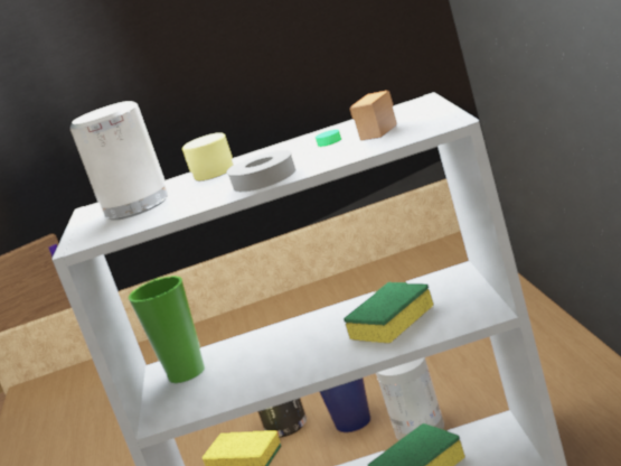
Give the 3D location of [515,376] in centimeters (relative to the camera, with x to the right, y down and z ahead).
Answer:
(24.0, 16.9, 115.9)

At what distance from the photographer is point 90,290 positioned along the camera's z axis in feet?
3.375

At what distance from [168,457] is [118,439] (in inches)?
16.57

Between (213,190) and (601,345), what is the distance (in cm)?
65.7

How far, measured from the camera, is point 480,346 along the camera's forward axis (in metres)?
1.489

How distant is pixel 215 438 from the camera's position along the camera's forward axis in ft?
4.797

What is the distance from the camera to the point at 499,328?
1.033 m

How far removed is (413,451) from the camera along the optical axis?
3.903ft

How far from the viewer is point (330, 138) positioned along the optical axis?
1056 mm

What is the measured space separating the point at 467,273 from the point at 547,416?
0.198m

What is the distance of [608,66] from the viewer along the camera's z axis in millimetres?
1289

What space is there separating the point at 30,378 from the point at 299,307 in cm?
55.3

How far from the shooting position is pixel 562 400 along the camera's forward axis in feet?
4.213

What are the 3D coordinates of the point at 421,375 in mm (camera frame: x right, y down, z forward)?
(142, 184, 1267)

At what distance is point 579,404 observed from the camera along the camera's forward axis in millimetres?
1263

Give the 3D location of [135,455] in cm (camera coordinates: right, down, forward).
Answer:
(-18.4, 23.5, 102.8)
